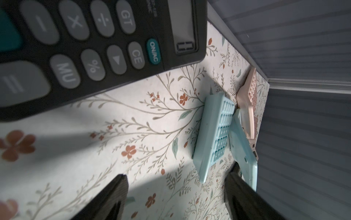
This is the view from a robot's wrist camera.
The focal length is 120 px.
Is the black calculator @ (95, 43) positioned less than 21 centimeters from the arm's fingertips?
a. Yes
b. No
a
